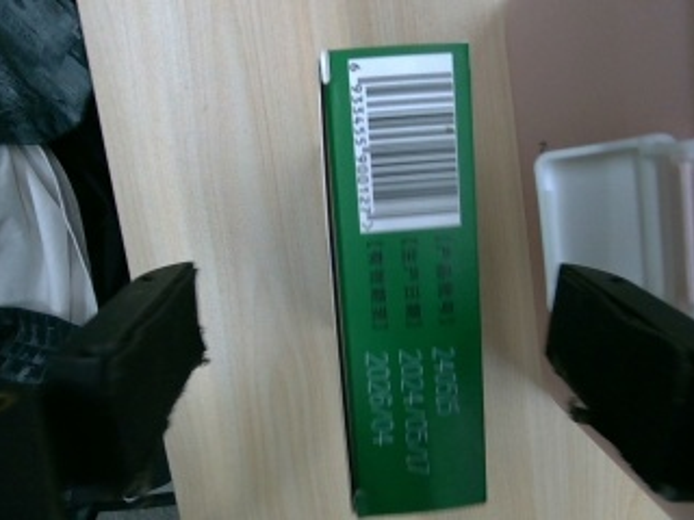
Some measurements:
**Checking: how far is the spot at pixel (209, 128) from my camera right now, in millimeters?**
222 millimeters

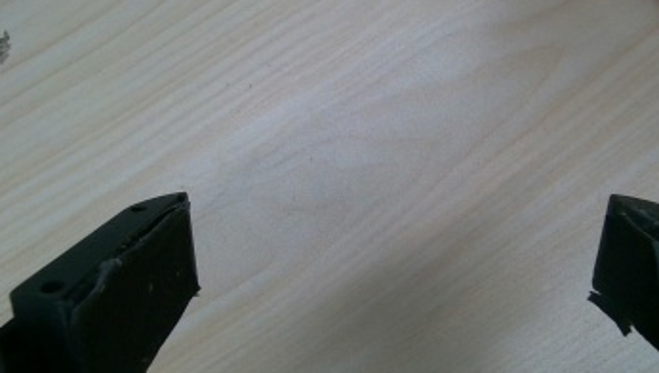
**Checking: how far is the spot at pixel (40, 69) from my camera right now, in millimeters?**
190 millimeters

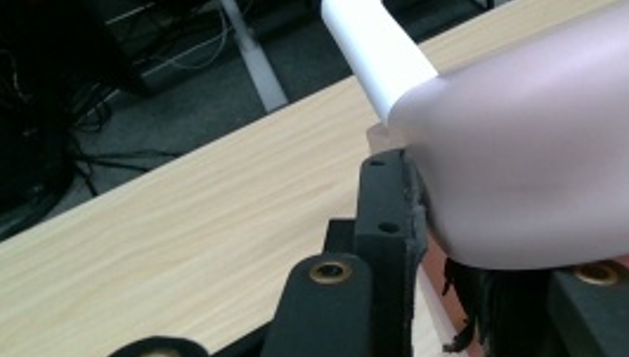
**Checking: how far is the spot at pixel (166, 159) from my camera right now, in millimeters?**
1530 millimeters

